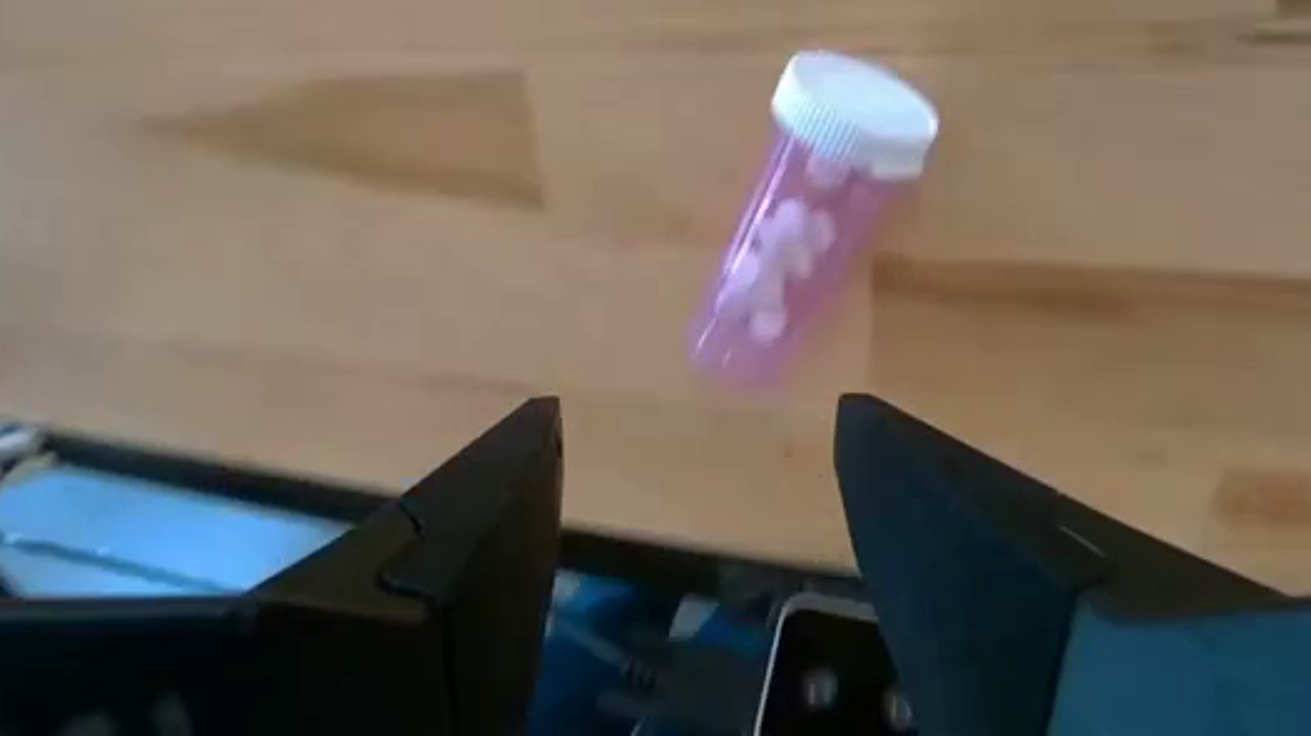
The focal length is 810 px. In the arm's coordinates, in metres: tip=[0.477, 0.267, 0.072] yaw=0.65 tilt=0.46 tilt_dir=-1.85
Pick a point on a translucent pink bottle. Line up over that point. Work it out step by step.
Translucent pink bottle: at (854, 118)
Spot straight below the gripper: (810, 212)
Offset right in the picture ≈ 0.007 m
Offset up in the picture ≈ 0.027 m
Picture right, in the arm's axes = (cos(yaw), sin(yaw)) = (cos(0.65), sin(0.65)) = (0.796, 0.605)
Picture up, in the arm's axes = (-sin(yaw), cos(yaw)) = (-0.605, 0.796)
Move = offset right * picture right + offset up * picture up = 0.007 * (0.796, 0.605) + 0.027 * (-0.605, 0.796) = (-0.011, 0.026) m
Goal = tip + move = (0.477, 0.267) + (-0.011, 0.026) = (0.466, 0.293) m
Distance to move = sqrt((-0.011)^2 + 0.026^2) = 0.028 m
Lined up already (within 0.02 m)? 0.028 >= 0.02, so no
